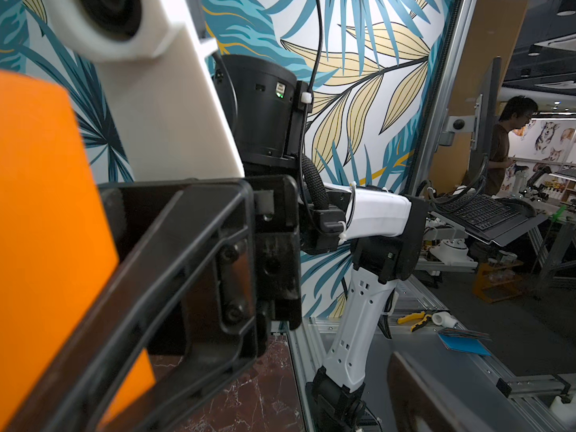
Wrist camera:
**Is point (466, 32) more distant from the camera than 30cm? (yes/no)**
Yes

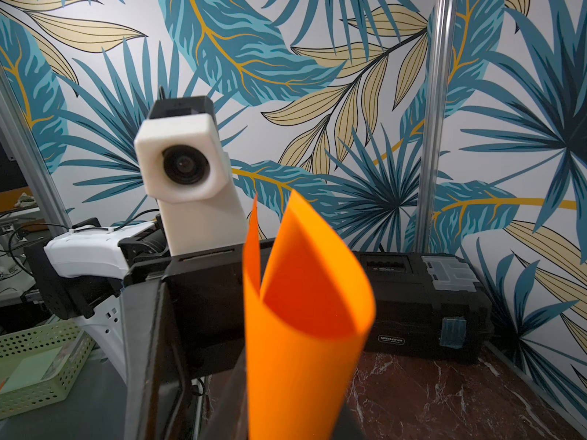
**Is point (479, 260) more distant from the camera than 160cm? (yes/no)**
No

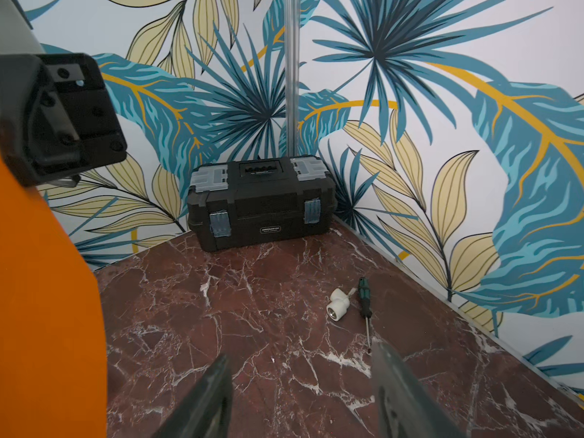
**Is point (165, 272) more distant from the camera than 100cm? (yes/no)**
No

